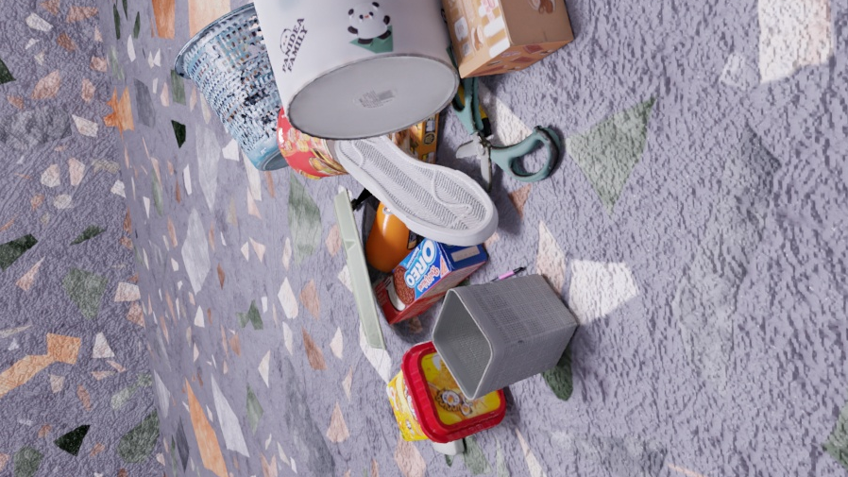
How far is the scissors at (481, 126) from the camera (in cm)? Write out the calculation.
Opposite edges: (451, 102), (555, 170)
True span parallel to the image plane ≈ 13.1 cm
Span in pixels = √((555 − 451)² + (170 − 102)²) = 124 px
Focal length ≈ 870 px
Distance from the camera = focal length × true span ÷ span in pixels = 870 × 13.1 ÷ 124 = 91.9 cm
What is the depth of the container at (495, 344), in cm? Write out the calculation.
Opposite edges: (438, 353), (565, 303)
True span parallel to the image plane ≈ 14.2 cm
Span in pixels = √((565 − 438)² + (353 − 303)²) = 136 px
Distance from the camera = focal length × true span ÷ span in pixels = 870 × 14.2 ÷ 136 = 90.8 cm
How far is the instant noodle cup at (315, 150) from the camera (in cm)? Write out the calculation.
Opposite edges: (276, 122), (347, 173)
True span parallel to the image plane ≈ 11.6 cm
Span in pixels = √((347 − 276)² + (173 − 122)²) = 87 px
Distance from the camera = focal length × true span ÷ span in pixels = 870 × 11.6 ÷ 87 = 116.0 cm
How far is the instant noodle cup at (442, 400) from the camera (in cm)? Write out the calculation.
Opposite edges: (387, 392), (505, 392)
True span parallel to the image plane ≈ 14.2 cm
Span in pixels = 505 − 387 = 118 px
Distance from the camera = focal length × true span ÷ span in pixels = 870 × 14.2 ÷ 118 = 104.7 cm
